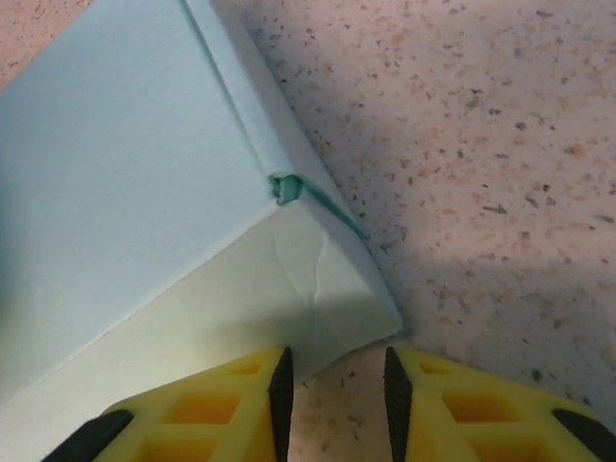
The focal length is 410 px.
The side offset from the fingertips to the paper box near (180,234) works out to 30mm to the left.
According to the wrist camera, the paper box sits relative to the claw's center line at 35mm up.
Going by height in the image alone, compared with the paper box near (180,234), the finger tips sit lower.
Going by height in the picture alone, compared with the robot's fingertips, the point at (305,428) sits lower.
